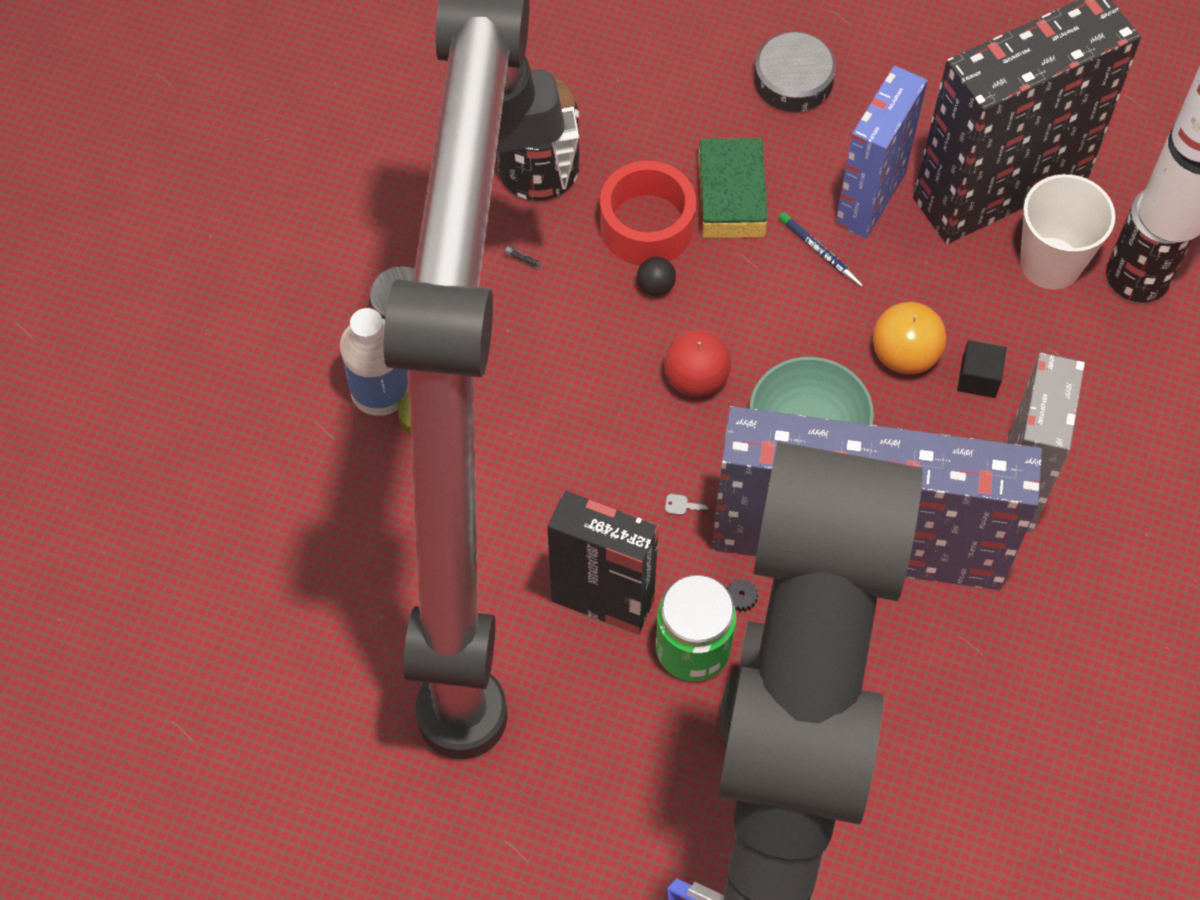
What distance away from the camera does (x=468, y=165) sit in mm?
1549

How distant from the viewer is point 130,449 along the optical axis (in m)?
2.03

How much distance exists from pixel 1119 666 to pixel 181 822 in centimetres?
87.0

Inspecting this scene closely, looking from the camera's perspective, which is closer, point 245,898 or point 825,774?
point 825,774

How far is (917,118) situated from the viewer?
207.4 centimetres

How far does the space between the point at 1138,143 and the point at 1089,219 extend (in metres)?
0.16

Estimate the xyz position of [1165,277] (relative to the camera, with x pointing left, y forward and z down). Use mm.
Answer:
(-560, 2056, -171)

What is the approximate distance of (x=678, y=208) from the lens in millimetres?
2147

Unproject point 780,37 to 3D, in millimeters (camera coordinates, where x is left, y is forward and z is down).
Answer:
(-192, 2205, -438)

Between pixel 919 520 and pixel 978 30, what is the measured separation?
66.7 cm

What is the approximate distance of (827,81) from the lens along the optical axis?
7.159 feet

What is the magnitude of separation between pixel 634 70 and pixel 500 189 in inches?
8.15

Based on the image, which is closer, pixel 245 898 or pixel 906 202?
pixel 245 898

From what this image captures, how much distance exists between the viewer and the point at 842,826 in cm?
186.1

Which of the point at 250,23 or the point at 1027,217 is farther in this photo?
the point at 250,23

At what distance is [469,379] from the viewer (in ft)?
4.90

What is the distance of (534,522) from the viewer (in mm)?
1993

